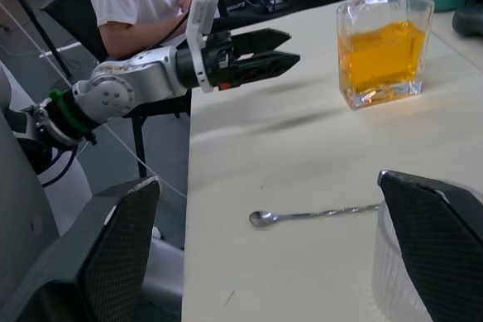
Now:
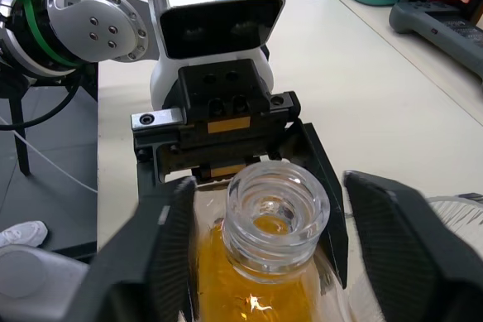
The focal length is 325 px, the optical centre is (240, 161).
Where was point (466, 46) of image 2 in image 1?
out of view
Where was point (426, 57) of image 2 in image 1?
out of view
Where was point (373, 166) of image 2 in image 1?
[413, 165]
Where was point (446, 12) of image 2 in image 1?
out of view
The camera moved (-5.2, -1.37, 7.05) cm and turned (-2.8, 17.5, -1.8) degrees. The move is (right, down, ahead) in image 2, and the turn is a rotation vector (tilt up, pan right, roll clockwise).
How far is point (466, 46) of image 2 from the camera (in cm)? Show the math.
Same point in image 1: out of view, so can't triangulate
Estimated depth ≈ 38.6 cm
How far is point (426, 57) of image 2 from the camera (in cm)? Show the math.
Same point in image 1: out of view, so can't triangulate
Estimated depth ≈ 43.2 cm
